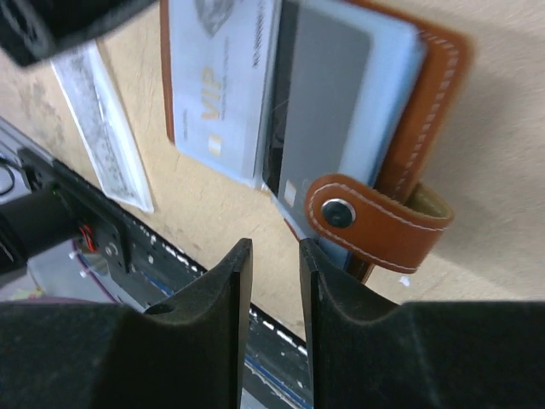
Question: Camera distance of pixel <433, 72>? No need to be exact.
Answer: around 8 cm

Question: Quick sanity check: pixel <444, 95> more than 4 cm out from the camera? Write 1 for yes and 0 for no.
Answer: 1

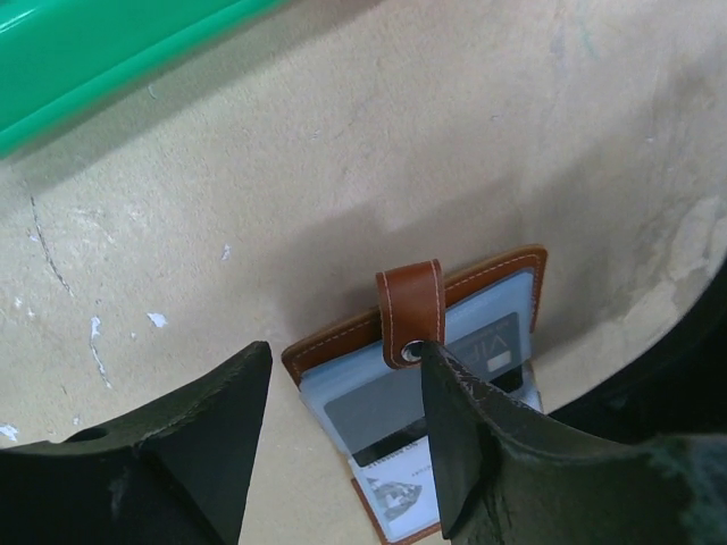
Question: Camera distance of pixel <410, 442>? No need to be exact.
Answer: around 20 cm

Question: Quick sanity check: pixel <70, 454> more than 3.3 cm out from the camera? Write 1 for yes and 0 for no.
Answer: 1

